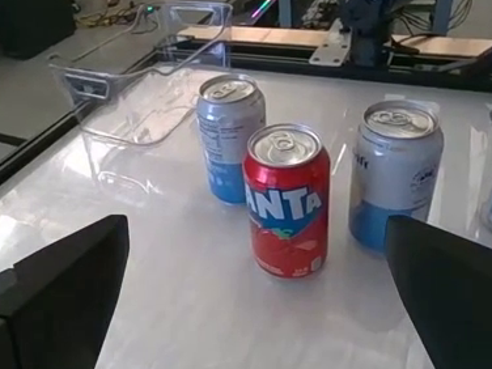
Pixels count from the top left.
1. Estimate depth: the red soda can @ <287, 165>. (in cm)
29.2 cm
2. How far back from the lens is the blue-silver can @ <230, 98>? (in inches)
15.0 in
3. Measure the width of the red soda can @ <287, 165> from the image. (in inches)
2.3 in
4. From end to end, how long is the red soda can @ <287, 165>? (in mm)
123 mm
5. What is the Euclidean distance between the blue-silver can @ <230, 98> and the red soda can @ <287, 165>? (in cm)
11.4 cm
